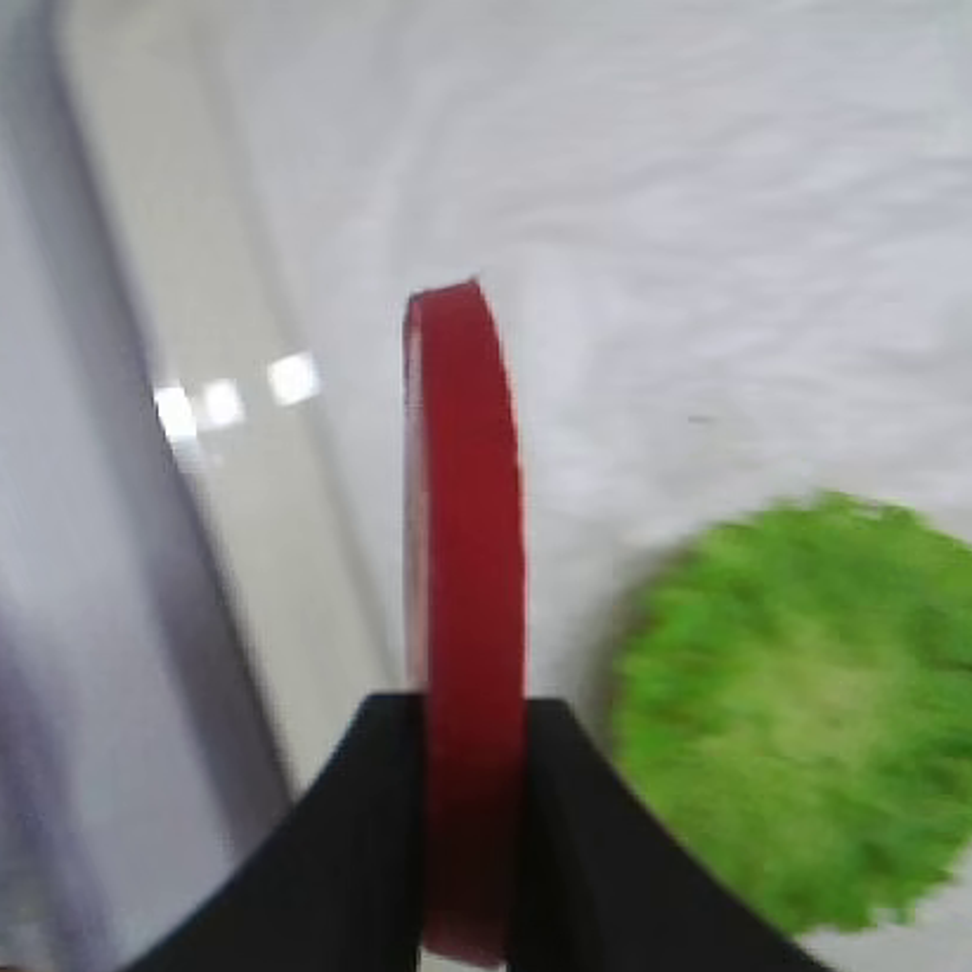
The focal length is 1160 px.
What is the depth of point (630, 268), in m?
0.301
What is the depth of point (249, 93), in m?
0.287
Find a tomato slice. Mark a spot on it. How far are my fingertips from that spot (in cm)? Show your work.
Where the fingertips would meet: pixel (474, 781), depth: about 12.1 cm
Tomato slice: pixel (467, 689), depth: about 10.1 cm
Forward = object depth - fingertip depth = 10.1 - 12.1 = -2.0 cm
Right of the fingertips: about -0.1 cm
Down from the fingertips: about -1.3 cm
Distance = sqrt(forward^2 + right^2 + down^2) = sqrt((-2.0)^2 + (-0.1)^2 + (-1.3)^2) = 2.4 cm
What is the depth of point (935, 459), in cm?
31.5
